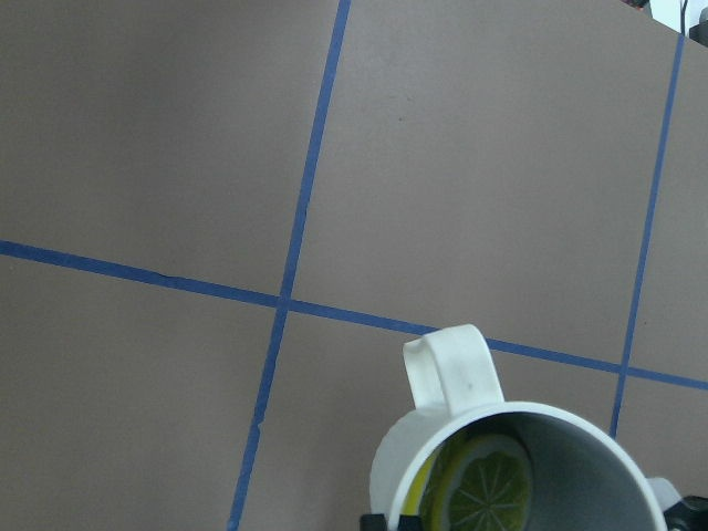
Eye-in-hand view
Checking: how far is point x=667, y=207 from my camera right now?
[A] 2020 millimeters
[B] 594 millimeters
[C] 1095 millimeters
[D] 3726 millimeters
B
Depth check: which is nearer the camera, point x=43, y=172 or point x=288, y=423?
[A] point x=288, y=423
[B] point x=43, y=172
B
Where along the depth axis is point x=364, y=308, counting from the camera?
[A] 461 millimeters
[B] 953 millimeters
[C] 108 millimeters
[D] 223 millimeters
A
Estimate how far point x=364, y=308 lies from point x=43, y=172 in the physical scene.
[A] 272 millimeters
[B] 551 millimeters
A
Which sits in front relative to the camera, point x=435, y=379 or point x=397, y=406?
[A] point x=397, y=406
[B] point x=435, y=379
B
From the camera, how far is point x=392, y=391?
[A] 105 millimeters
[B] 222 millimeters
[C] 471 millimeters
C
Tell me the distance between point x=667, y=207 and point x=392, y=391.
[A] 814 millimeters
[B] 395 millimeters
B
